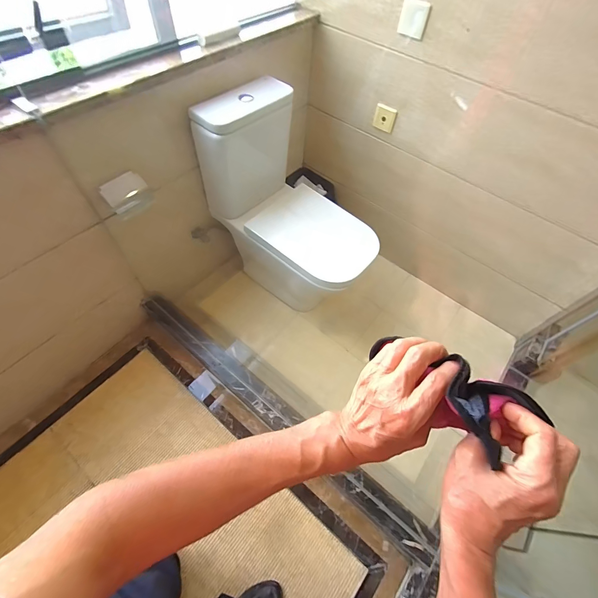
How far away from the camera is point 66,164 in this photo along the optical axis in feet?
2.617

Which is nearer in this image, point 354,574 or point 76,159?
point 76,159

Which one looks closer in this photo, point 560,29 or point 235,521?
point 560,29

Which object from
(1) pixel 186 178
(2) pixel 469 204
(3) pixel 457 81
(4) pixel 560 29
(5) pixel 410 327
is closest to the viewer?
(4) pixel 560 29

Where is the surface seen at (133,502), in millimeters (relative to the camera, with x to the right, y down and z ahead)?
(-120, 147, 226)

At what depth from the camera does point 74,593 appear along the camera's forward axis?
182 mm

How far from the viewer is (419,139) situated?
46.01 inches

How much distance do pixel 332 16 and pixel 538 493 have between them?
138.3cm

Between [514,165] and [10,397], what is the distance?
6.212 feet

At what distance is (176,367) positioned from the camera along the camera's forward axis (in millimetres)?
1308

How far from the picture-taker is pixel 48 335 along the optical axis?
1058mm

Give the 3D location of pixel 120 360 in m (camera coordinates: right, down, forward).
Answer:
(-0.756, 0.258, 1.315)

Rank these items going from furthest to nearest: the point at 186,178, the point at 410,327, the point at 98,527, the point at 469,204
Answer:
the point at 410,327 → the point at 469,204 → the point at 186,178 → the point at 98,527

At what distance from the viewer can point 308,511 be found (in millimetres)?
1057

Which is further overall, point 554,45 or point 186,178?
point 186,178

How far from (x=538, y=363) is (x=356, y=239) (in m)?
0.917

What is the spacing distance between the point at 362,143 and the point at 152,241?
959 mm

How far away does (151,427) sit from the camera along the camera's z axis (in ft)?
3.860

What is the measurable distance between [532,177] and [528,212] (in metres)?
0.145

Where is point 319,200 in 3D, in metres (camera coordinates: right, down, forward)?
(0.084, -0.400, 1.269)

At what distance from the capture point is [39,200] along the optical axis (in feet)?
2.642

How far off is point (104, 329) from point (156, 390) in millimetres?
314

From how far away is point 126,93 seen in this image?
2.604 feet
